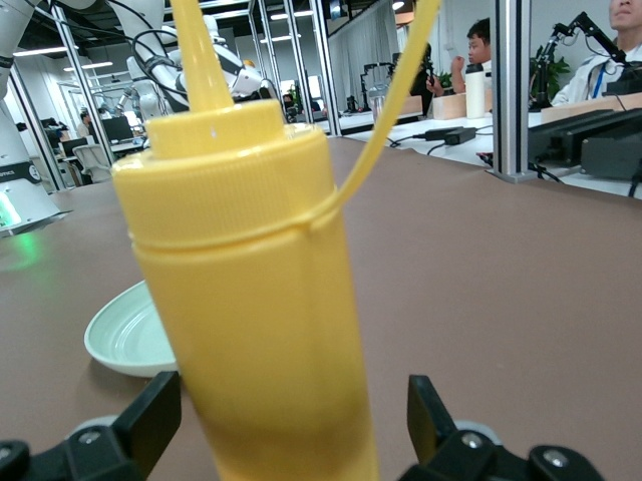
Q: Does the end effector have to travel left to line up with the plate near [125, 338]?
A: yes
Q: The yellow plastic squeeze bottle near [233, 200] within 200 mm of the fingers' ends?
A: yes
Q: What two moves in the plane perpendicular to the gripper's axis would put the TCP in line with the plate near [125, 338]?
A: 15.4 cm left; 4.0 cm down
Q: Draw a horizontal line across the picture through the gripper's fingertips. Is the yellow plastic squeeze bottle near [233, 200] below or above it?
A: above
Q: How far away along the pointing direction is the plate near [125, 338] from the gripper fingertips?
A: 15.9 cm
